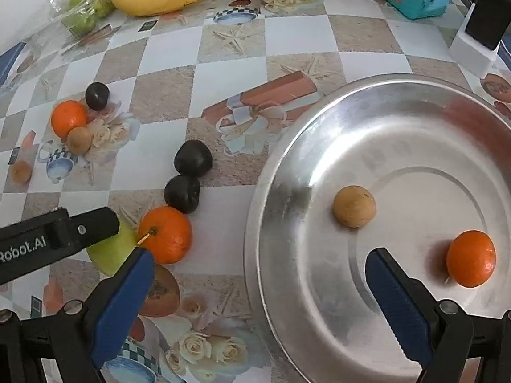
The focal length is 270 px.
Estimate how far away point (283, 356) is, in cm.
11.7
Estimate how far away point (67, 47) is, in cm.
31.8
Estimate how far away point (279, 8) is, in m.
0.262
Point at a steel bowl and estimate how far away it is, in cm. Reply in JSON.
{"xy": [443, 167], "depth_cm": 17.3}
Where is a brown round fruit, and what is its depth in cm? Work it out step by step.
Location: (354, 205)
Opposite edges: (336, 218), (371, 194)
Size in the image = √((371 − 336)² + (218 − 194)²) = 42 px
True size ≈ 2.6 cm
Depth = focal length × true size ÷ size in the image = 270 × 2.6 ÷ 42 = 16.7 cm
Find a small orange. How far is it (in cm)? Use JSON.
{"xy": [471, 259], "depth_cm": 12.1}
